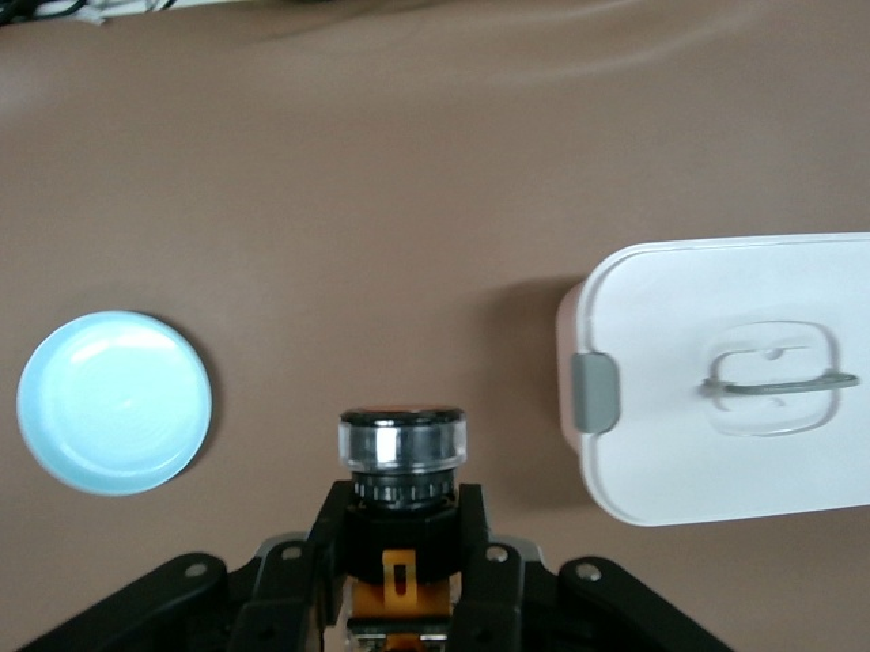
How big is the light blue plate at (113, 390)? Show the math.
Real span ≈ 18.7 cm
Edges: (18, 403), (211, 403)
Span in the image = 211 − 18 = 193 px
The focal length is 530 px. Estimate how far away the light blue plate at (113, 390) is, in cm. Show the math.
Distance = focal length × real span / span in the image = 530 × 18.7 / 193 = 51.4 cm
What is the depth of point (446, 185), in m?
0.562
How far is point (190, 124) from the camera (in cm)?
53.7
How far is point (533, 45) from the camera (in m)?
0.563
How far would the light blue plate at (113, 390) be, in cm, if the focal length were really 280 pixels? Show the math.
Distance = focal length × real span / span in the image = 280 × 18.7 / 193 = 27.1 cm
